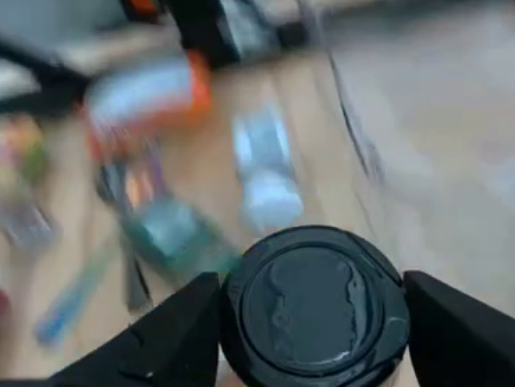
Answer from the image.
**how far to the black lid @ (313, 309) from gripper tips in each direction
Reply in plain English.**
About 0.0 cm to the right, 0.0 cm down and 0.9 cm back.

